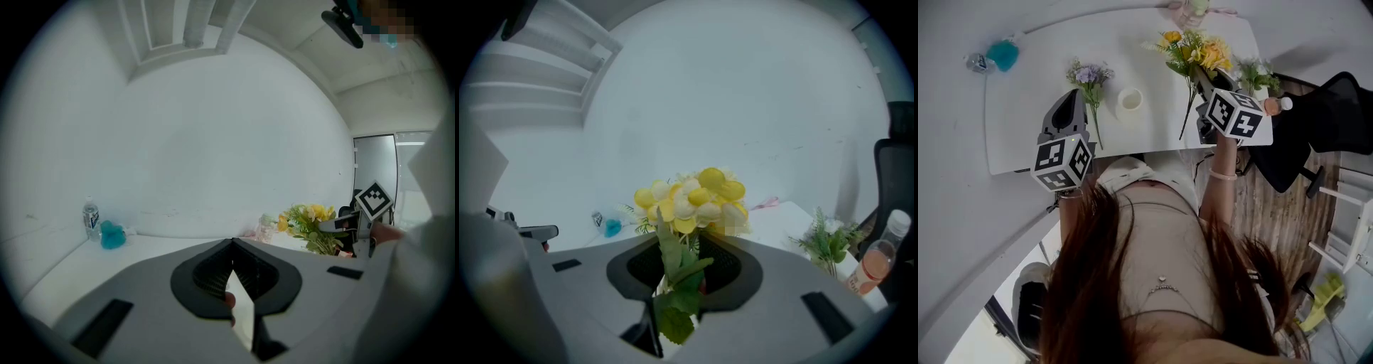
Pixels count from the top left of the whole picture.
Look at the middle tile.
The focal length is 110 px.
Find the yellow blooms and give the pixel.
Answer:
[693,199]

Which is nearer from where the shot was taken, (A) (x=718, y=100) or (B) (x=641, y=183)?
(A) (x=718, y=100)

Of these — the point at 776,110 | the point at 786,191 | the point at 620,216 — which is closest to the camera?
the point at 776,110

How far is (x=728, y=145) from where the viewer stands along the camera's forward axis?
1.434 feet

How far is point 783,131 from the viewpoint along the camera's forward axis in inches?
14.20

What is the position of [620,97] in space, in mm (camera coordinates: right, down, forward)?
(-400, -483, 484)

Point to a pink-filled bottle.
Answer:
[876,261]

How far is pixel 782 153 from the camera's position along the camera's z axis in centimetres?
38.5

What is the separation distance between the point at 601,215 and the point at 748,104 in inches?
43.95

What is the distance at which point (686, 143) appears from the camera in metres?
0.475

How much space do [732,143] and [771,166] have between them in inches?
8.14

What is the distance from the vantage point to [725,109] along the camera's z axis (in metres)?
0.400

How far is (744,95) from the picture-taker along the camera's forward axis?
0.365 m

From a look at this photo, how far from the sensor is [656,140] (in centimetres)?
50.2

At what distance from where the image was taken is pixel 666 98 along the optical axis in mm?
439

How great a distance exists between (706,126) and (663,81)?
12.89 inches

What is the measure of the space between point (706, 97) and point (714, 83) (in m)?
0.082

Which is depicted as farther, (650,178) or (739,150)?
(650,178)

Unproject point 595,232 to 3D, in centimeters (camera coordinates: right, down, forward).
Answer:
(-64.8, 37.3, 57.1)
